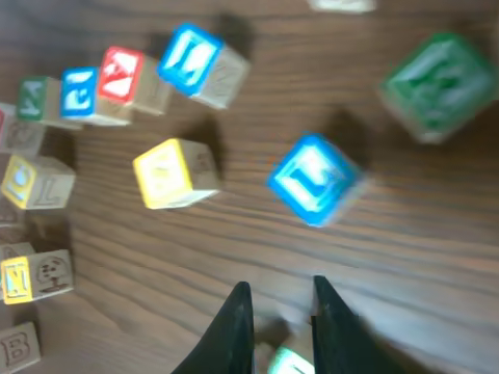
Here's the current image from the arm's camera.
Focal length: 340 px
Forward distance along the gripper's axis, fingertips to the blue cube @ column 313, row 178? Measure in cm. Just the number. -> 6.1
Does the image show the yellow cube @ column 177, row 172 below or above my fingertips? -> above
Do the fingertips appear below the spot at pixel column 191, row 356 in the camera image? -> no
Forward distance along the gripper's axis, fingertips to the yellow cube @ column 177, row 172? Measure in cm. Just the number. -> 8.8
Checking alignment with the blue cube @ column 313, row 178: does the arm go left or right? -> right
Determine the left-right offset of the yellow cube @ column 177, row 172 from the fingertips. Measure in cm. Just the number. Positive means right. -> -4.9
